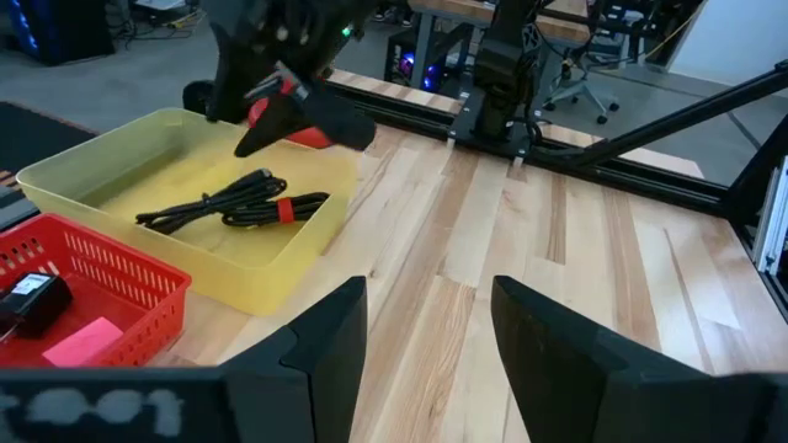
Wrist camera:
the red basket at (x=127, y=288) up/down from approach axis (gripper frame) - 10.3 centimeters down
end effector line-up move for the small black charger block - 27.4 centimeters left, 9.4 centimeters down
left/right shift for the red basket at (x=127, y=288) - 23.0 centimeters left
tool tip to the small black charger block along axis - 15.5 centimeters
